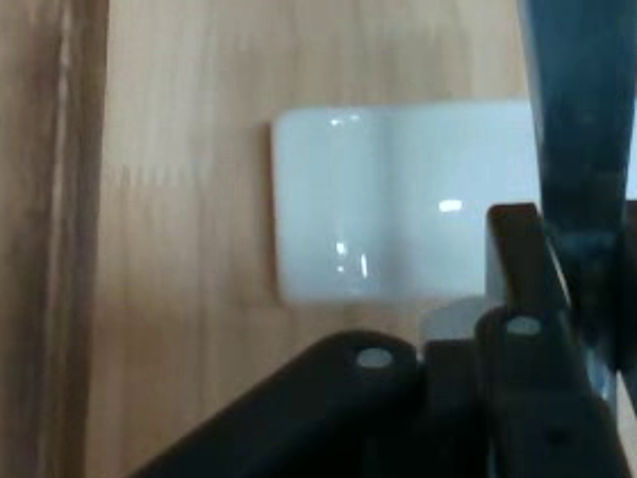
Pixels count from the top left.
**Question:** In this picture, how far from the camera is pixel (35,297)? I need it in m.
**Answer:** It's 0.213 metres away.

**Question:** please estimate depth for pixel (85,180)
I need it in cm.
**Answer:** Looks like 22.2 centimetres.

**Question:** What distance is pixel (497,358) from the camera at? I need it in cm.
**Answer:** Somewhere near 14.5 centimetres.

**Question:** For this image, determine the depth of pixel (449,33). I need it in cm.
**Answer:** The depth is 31.3 centimetres.

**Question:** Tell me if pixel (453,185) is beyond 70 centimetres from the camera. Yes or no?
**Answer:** no

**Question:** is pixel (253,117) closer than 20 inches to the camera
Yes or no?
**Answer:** yes

